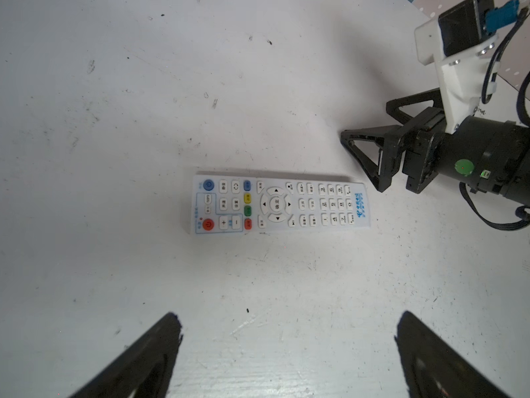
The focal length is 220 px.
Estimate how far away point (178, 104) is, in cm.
20.7
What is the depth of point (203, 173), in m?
0.203
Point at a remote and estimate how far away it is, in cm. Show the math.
Position in the image: (243, 205)
Endpoints: (280, 178), (280, 230)
Size in pixels = 230 - 178 = 52 px
True size ~ 5.0 cm
Distance from the camera = focal length * true size / size in pixels = 220 * 5.0 / 52 = 21.2 cm
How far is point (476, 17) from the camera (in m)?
0.167
